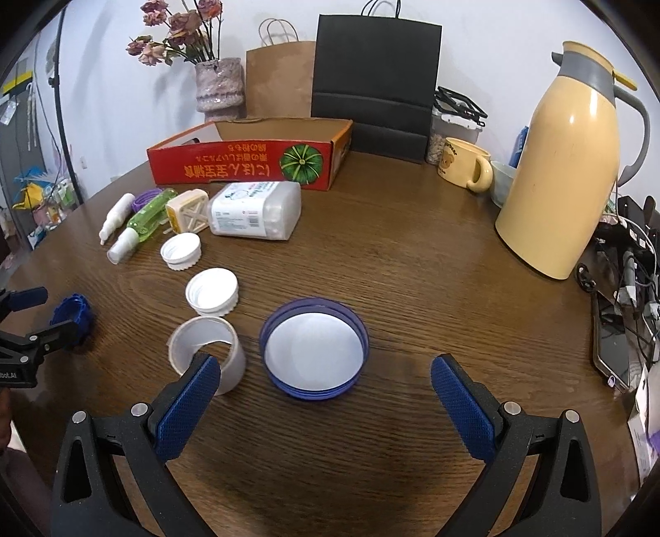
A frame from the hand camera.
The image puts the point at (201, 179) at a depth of 34.2 centimeters.
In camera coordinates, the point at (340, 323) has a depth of 17.2 centimeters.
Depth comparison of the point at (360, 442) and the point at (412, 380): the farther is the point at (412, 380).
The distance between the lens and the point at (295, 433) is 12.2 centimeters.
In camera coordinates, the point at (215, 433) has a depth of 11.5 centimeters.
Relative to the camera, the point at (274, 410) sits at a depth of 13.0 centimeters.
